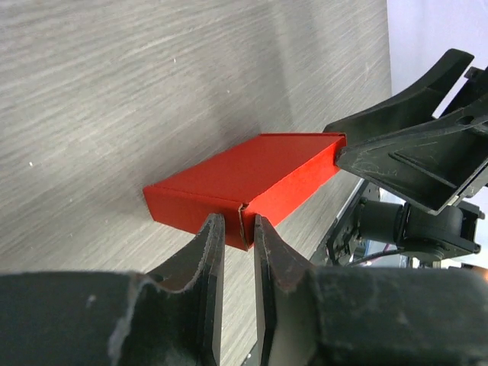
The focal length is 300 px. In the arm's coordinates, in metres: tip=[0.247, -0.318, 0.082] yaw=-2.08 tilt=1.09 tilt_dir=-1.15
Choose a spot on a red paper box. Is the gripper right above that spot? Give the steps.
Red paper box: pixel (267, 175)
Going straight down, the gripper lands at: (200, 214)
Offset right in the picture ~ 0.027 m
Offset up in the picture ~ 0.021 m
Picture right, in the arm's axes = (cos(yaw), sin(yaw)) = (cos(-2.08), sin(-2.08)) = (-0.487, -0.873)
Picture up, in the arm's axes = (-sin(yaw), cos(yaw)) = (0.873, -0.487)
Move = offset right * picture right + offset up * picture up = 0.027 * (-0.487, -0.873) + 0.021 * (0.873, -0.487) = (0.005, -0.034) m
Target = tip + move = (0.247, -0.318) + (0.005, -0.034) = (0.252, -0.352) m
Distance to move = sqrt(0.005**2 + (-0.034)**2) = 0.034 m
Lined up (within 0.02 m)? 0.034 >= 0.02, so no
